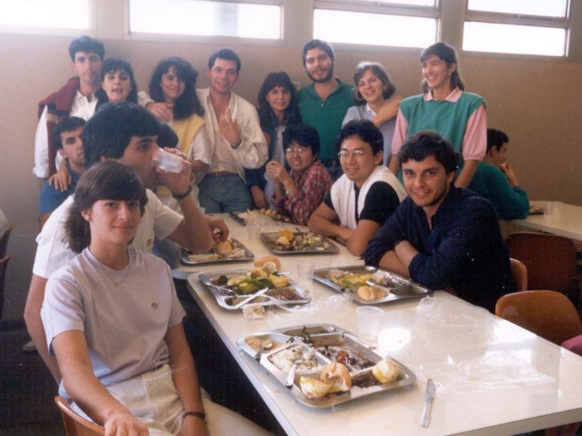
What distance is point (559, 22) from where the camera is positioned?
16.5 ft

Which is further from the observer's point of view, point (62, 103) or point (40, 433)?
point (62, 103)

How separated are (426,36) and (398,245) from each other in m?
3.15

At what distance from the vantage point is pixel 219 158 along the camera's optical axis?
11.7 ft

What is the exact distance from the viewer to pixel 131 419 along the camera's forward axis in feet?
3.77

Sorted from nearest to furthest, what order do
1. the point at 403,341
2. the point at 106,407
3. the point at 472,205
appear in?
the point at 106,407
the point at 403,341
the point at 472,205

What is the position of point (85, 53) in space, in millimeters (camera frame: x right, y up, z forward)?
(-1276, 1028, 3288)

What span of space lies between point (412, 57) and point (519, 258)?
2.28 metres

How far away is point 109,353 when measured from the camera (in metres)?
1.45

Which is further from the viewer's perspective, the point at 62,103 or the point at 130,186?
the point at 62,103

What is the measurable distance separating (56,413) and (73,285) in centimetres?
151

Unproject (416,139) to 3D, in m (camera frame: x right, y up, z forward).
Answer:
(0.51, 0.32, 2.16)

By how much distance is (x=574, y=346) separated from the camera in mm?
1562

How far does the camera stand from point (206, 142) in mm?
3482

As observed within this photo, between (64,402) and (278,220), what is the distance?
2.06m

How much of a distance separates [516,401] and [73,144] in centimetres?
269

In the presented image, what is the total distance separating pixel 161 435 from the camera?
4.25 ft

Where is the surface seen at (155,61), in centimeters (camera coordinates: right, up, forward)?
(-99, 115, 387)

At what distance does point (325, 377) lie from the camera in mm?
1175

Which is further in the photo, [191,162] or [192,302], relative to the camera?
[191,162]

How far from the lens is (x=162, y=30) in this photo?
3922 mm

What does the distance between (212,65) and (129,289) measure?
7.59 feet

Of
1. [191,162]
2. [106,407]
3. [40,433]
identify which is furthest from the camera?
[191,162]
